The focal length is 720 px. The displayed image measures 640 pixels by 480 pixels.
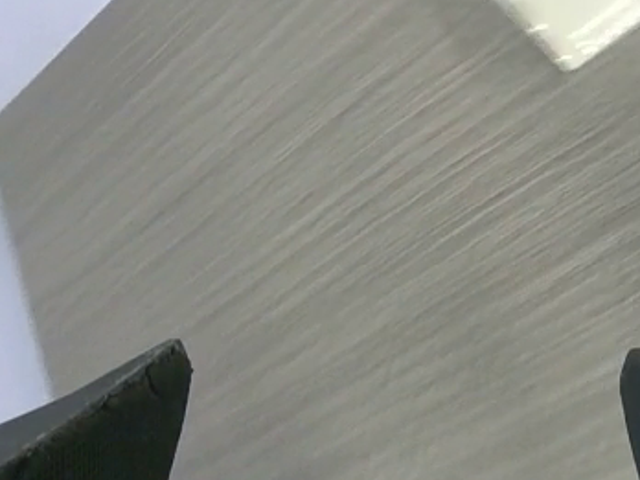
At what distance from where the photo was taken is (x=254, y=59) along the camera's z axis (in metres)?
0.448

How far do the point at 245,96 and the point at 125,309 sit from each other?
0.159 metres

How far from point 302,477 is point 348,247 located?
0.127 meters

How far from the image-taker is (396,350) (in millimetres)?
367

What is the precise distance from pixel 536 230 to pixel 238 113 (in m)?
0.205

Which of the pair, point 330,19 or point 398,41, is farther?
point 330,19

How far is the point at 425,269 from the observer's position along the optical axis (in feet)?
1.191

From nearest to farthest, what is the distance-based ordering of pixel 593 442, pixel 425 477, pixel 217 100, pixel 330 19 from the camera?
pixel 593 442
pixel 425 477
pixel 330 19
pixel 217 100

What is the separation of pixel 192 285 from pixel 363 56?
173 millimetres

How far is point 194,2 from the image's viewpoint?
485mm

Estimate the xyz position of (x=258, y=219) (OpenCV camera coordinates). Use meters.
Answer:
(-0.034, -0.011, 0.431)

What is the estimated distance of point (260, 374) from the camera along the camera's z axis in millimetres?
417

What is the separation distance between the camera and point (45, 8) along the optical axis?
525 mm

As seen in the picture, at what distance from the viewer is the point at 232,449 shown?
1.387 feet

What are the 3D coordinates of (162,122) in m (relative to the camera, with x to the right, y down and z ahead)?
(-0.099, -0.076, 0.489)

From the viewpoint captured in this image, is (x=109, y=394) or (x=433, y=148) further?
(x=433, y=148)

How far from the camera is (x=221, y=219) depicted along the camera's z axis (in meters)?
0.449

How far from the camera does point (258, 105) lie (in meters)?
0.442

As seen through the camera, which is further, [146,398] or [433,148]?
[433,148]

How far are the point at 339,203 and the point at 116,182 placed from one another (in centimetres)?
18.1

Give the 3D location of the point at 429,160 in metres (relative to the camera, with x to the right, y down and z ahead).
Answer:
(0.057, -0.041, 0.369)

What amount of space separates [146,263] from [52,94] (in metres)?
0.165

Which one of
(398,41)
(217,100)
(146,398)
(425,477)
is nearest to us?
(146,398)
